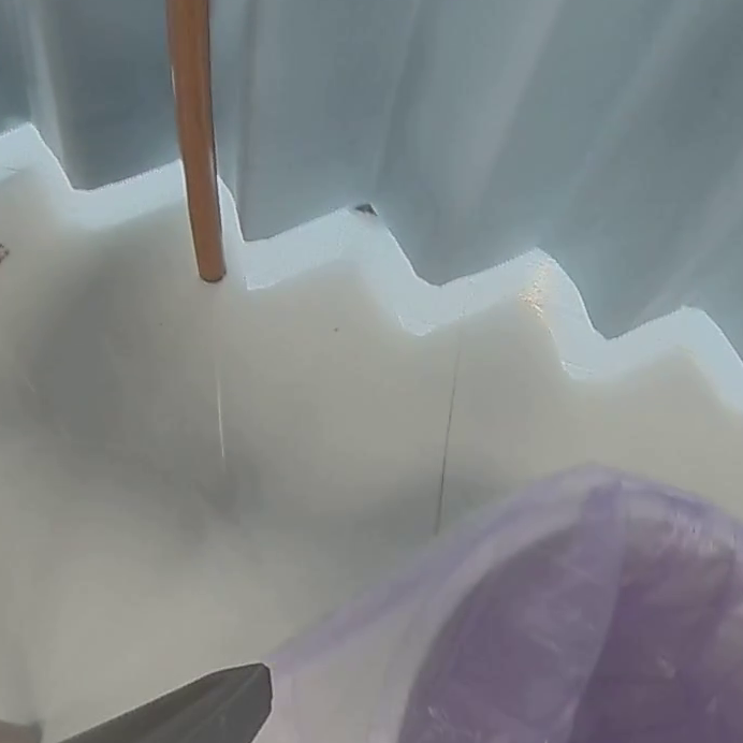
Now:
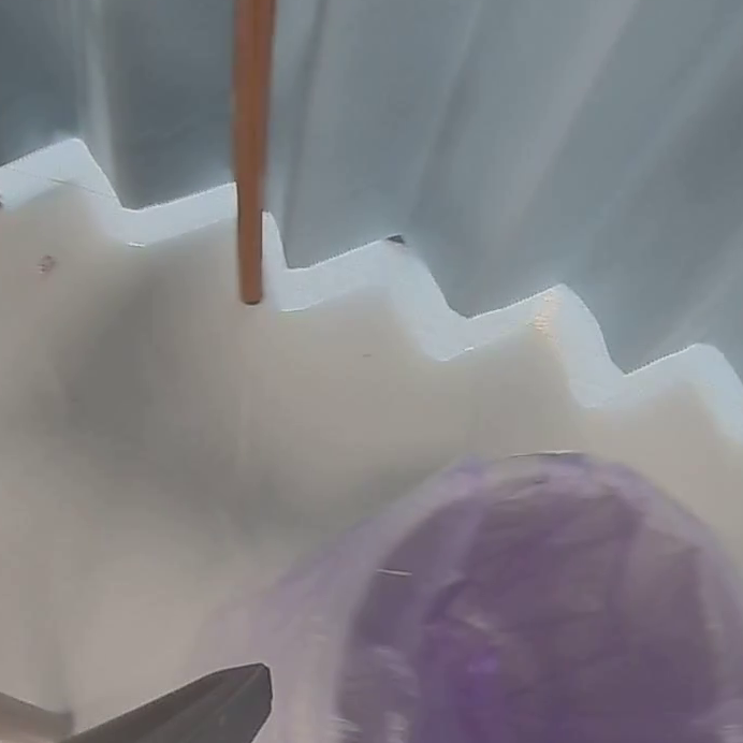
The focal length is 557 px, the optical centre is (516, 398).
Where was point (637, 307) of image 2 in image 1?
[620, 270]
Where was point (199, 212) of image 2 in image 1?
[156, 190]
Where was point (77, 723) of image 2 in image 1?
[48, 733]
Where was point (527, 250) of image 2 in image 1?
[501, 211]
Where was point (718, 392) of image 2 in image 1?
[711, 357]
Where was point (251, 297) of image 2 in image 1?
[212, 274]
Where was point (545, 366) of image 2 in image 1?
[528, 335]
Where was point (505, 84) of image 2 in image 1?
[467, 32]
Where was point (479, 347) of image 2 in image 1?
[458, 319]
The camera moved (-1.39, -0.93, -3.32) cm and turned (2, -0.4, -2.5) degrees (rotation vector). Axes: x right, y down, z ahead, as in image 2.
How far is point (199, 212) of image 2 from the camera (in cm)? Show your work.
In image 1: (156, 190)
Lens distortion: too large to triangulate
Estimated depth: about 56.4 cm
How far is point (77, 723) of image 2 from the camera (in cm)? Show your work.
In image 1: (48, 733)
Lens distortion: too large to triangulate
Estimated depth: about 29.7 cm
